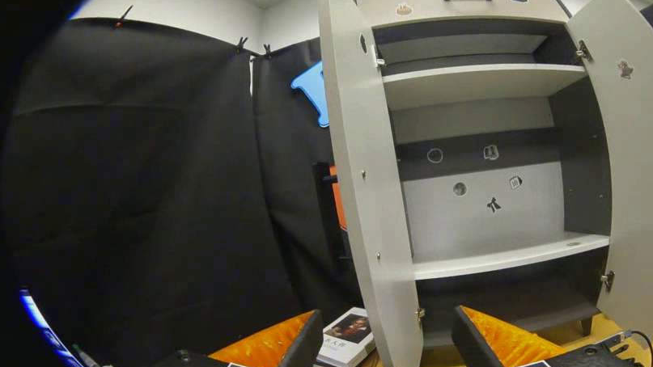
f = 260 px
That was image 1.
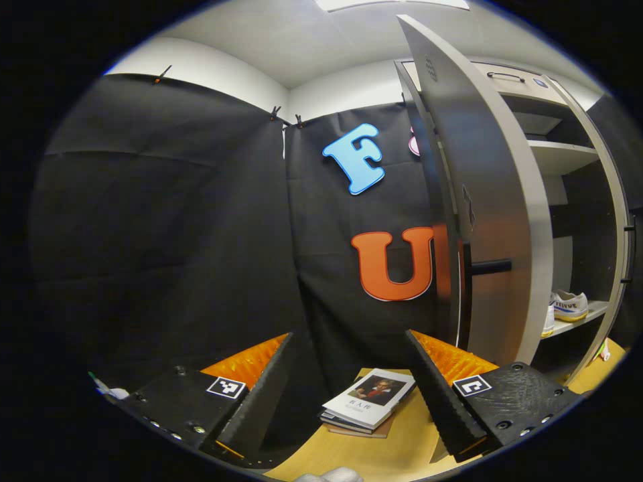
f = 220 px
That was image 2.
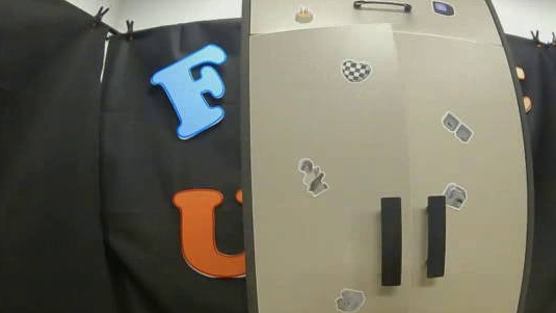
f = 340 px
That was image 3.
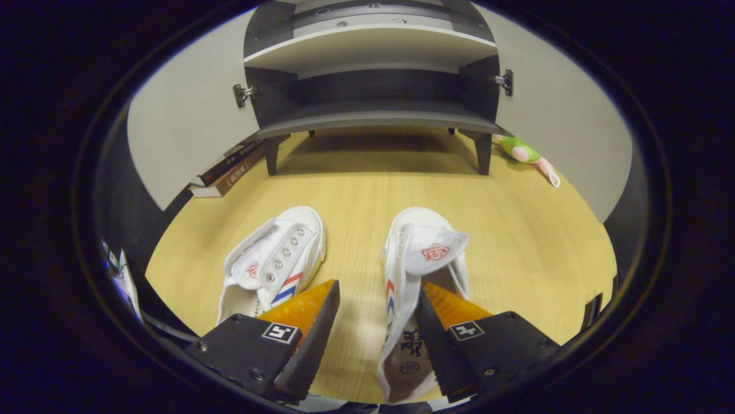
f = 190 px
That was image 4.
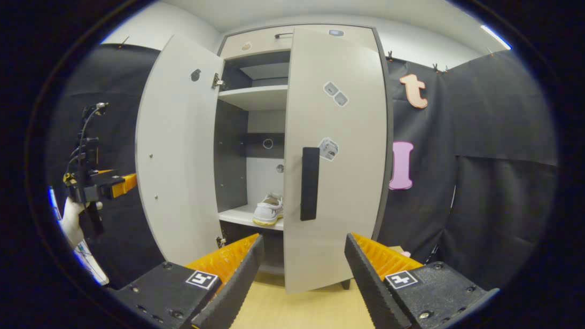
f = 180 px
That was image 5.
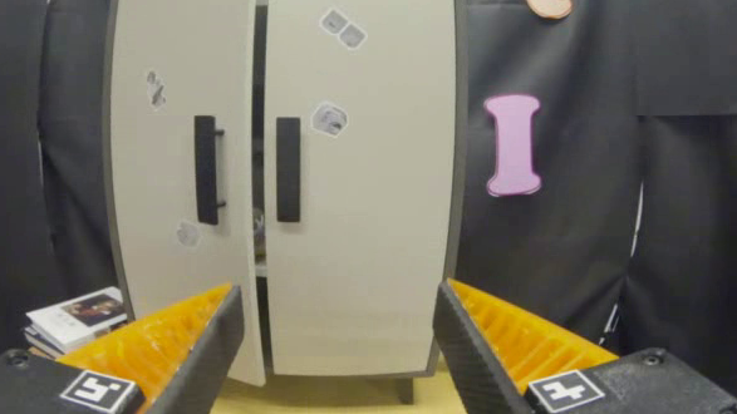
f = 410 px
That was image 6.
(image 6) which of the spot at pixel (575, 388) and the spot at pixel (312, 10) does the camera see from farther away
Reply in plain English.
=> The spot at pixel (312, 10), by depth.
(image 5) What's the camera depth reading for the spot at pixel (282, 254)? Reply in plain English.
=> Roughly 59.6 centimeters from the viewpoint.
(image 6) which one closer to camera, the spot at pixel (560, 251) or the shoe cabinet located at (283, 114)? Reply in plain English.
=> It looks like the shoe cabinet located at (283, 114) is nearer.
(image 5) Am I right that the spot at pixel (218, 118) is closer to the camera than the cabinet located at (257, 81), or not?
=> yes
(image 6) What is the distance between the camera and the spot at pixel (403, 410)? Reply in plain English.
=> It's 68.6 centimeters away.
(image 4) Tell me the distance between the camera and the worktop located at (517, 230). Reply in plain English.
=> Roughly 22.4 centimeters from the viewpoint.
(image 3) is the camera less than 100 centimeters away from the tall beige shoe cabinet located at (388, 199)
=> yes
